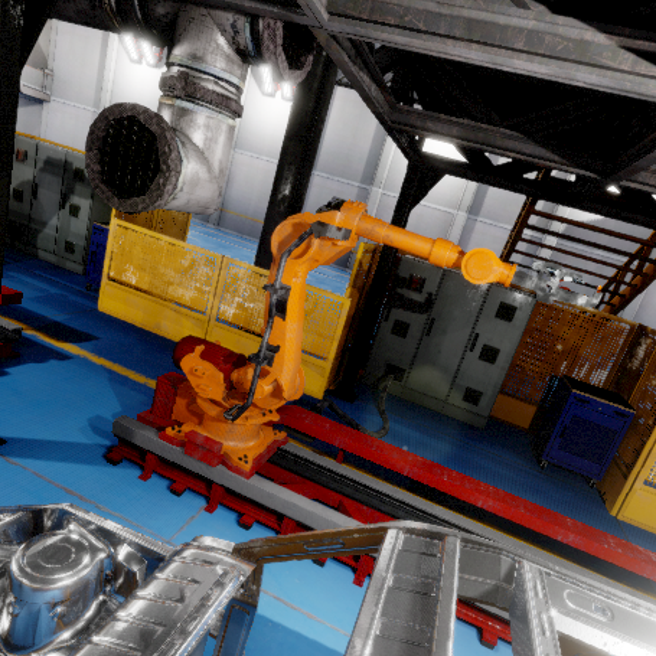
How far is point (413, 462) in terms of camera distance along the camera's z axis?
416 centimetres

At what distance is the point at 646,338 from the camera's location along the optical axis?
21.5ft

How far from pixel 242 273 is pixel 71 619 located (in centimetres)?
535

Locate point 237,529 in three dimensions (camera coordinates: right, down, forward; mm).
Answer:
(-712, 1594, 3580)

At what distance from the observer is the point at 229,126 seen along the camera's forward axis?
306cm

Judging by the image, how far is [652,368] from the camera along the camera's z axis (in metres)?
6.03

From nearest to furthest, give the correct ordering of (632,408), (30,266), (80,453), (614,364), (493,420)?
1. (80,453)
2. (632,408)
3. (614,364)
4. (493,420)
5. (30,266)

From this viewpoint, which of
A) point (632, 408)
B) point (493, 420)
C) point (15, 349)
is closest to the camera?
point (15, 349)

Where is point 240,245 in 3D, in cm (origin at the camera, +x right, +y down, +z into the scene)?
(-388, -359, 2065)

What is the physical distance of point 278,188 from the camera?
7287 millimetres

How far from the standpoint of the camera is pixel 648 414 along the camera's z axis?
569cm

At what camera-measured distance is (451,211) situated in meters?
21.1

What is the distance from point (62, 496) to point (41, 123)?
3078cm

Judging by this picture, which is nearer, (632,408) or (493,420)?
(632,408)

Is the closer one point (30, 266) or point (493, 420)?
point (493, 420)

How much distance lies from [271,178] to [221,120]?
21534 mm

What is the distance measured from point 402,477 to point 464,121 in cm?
363

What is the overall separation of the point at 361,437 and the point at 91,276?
625 centimetres

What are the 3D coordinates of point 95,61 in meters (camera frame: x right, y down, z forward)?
(-12.47, -14.30, 25.59)

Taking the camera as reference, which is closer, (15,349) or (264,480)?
(264,480)

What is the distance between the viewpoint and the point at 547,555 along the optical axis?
372 centimetres

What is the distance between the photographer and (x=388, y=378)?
7021 mm

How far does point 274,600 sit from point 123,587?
1.62 m
